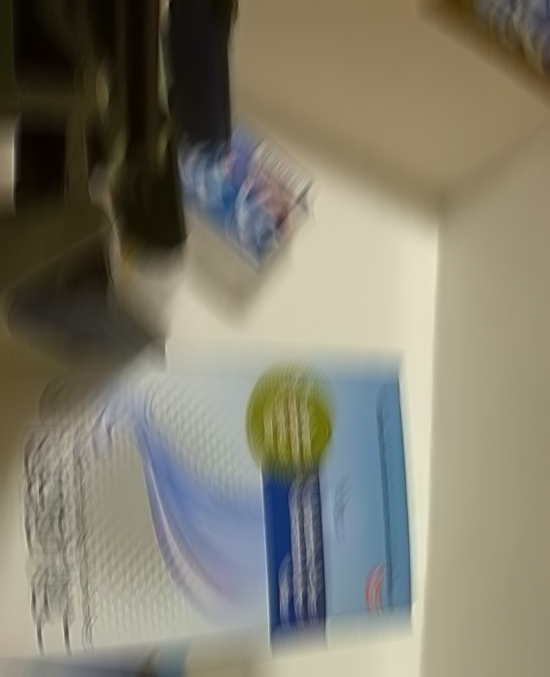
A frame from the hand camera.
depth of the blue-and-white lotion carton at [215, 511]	134 millimetres.
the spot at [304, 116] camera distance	363 millimetres.
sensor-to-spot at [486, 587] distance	272 millimetres.
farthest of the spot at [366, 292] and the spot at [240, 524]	The spot at [366, 292].
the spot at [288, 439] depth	145 millimetres.
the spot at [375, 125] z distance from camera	363 millimetres.
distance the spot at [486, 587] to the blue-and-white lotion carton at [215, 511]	181 millimetres.
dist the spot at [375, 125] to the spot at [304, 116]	36 millimetres.
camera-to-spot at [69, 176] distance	93 millimetres.
